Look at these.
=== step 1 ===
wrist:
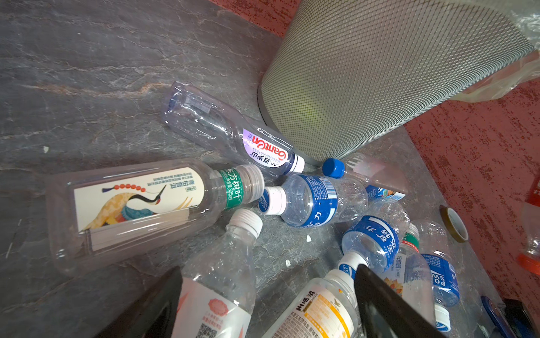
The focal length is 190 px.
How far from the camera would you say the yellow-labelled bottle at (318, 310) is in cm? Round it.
About 17 cm.
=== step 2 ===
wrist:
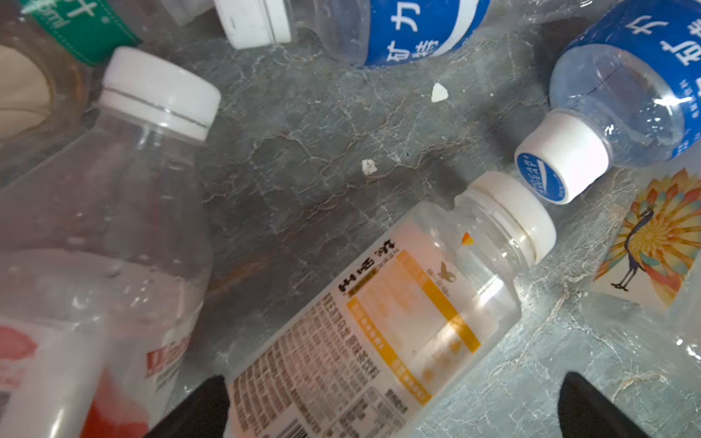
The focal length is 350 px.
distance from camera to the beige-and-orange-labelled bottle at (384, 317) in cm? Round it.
About 12 cm.
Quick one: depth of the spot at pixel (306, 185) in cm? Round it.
About 16 cm.
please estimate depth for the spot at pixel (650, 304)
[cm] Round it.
About 12 cm.
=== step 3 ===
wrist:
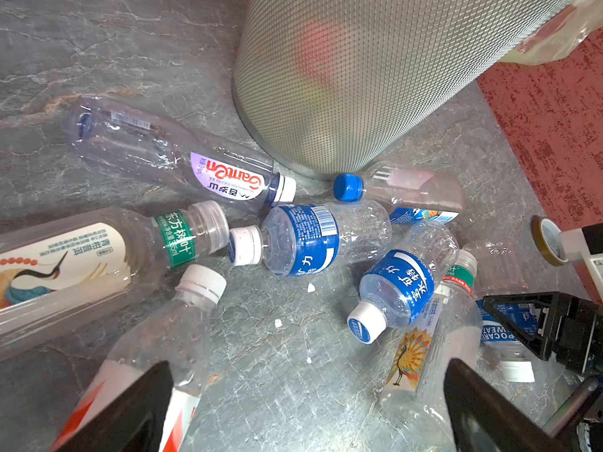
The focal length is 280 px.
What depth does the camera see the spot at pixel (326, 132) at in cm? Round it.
About 27 cm.
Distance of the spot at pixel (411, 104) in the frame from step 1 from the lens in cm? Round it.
About 22 cm.
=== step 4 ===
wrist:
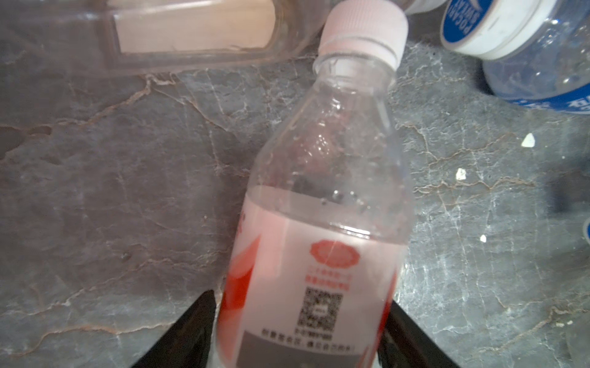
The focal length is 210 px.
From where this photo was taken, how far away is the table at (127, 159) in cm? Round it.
About 11 cm.
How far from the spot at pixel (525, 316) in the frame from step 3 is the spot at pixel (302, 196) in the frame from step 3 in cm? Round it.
About 28 cm.
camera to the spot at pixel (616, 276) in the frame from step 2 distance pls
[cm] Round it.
About 14 cm.
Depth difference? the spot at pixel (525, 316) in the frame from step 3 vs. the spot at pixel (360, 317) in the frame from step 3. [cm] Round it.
About 5 cm.
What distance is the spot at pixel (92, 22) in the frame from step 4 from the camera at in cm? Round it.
About 10 cm.
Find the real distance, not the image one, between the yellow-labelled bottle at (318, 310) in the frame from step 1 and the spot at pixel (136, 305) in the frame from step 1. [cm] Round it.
About 16 cm.
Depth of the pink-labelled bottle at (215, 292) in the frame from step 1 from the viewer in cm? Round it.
About 13 cm.
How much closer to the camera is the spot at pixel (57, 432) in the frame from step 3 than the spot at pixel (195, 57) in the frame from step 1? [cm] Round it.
13 cm.
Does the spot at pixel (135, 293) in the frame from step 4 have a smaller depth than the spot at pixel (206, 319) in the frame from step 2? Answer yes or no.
Yes.
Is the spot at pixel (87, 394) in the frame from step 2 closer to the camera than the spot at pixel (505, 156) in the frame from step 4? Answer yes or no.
Yes.
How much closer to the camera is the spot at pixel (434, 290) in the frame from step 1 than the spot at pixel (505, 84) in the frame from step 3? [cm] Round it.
39 cm.
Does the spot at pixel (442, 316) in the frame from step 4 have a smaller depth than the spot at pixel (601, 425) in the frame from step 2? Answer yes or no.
No.
